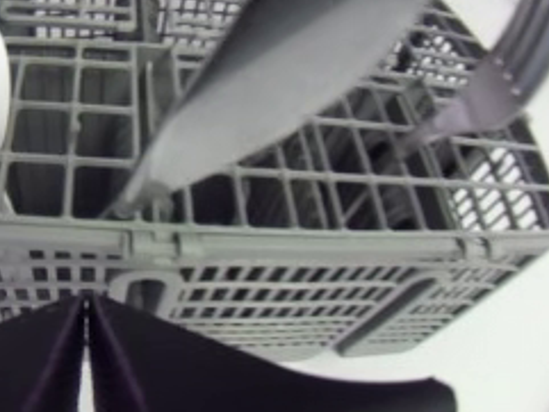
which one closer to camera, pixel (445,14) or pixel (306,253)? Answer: Pixel (306,253).
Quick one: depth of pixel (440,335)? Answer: 28.5 cm.
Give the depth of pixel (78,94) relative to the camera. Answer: 14.3 cm.
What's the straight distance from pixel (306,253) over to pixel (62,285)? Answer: 7.2 cm.
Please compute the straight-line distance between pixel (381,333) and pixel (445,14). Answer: 15.4 cm.
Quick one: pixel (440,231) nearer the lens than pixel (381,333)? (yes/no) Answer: Yes.
